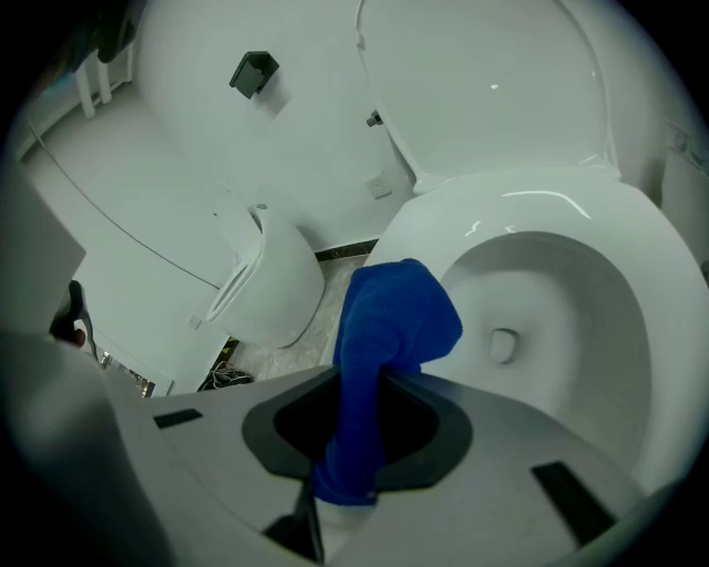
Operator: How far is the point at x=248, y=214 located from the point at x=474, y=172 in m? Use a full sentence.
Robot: The 3D distance between the point at x=248, y=214 and the point at x=474, y=172 comes to 0.810m.
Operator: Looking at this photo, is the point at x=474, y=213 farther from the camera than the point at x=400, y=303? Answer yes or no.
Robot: Yes.
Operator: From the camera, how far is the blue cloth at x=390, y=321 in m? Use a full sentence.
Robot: The range from the camera to the blue cloth at x=390, y=321 is 0.102m.
